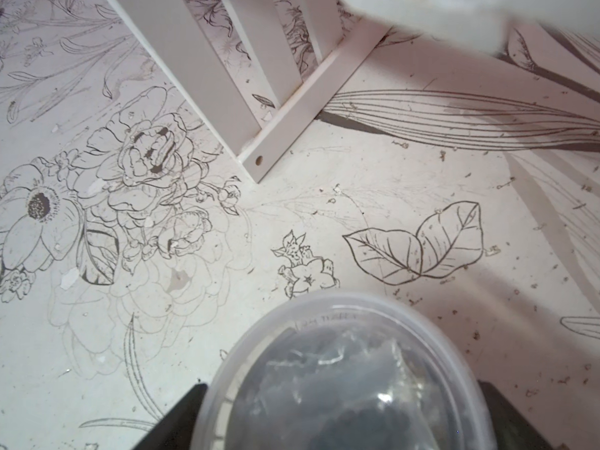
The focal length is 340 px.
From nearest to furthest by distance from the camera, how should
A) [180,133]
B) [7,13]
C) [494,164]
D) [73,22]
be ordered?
[494,164]
[180,133]
[73,22]
[7,13]

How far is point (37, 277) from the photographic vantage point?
22.5 centimetres

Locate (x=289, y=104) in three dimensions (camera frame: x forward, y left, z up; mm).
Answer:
(189, 4, 62)

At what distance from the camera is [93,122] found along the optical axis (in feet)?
0.90

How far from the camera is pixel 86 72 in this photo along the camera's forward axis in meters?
0.30

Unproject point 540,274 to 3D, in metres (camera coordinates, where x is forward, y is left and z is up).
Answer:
(0.134, -0.102, -0.020)

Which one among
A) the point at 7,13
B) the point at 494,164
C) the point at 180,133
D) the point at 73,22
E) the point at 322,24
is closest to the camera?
the point at 494,164

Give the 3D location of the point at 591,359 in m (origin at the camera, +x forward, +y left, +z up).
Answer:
(0.117, -0.109, -0.047)

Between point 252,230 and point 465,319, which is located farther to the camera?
point 252,230

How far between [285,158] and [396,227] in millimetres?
78

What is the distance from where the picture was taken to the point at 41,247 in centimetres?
23.5

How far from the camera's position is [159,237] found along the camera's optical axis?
208mm

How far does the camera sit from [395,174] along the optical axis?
17.4cm

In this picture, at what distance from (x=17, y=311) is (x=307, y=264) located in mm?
173

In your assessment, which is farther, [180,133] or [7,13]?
[7,13]

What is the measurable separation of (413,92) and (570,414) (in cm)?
16.0

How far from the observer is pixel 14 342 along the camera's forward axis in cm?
21.1

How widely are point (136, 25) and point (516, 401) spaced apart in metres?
0.18

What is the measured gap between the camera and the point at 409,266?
15.3 centimetres

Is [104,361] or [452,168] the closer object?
[452,168]

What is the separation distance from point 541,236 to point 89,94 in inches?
12.82

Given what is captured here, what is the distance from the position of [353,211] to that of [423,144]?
51mm

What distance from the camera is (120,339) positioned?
0.19 meters
